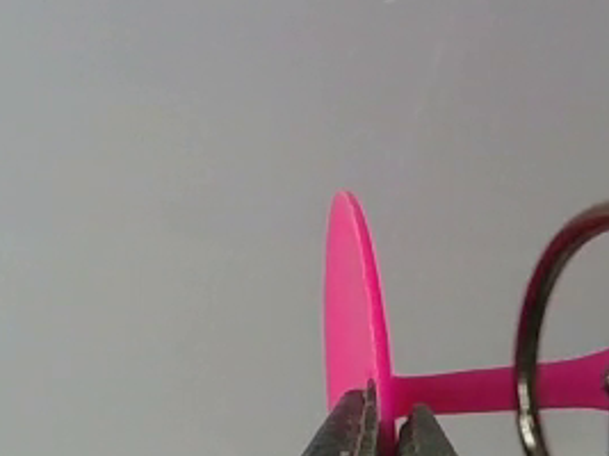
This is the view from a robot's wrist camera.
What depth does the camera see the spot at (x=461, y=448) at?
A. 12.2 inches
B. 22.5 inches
B. 22.5 inches
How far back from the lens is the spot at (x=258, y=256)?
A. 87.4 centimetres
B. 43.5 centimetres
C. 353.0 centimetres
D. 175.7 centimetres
B. 43.5 centimetres
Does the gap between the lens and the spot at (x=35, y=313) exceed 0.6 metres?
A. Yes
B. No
B. No
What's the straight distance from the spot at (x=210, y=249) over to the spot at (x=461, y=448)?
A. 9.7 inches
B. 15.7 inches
A. 9.7 inches
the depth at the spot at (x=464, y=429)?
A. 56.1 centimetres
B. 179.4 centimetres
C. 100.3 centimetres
A. 56.1 centimetres
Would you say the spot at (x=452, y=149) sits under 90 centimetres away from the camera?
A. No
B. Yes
B. Yes
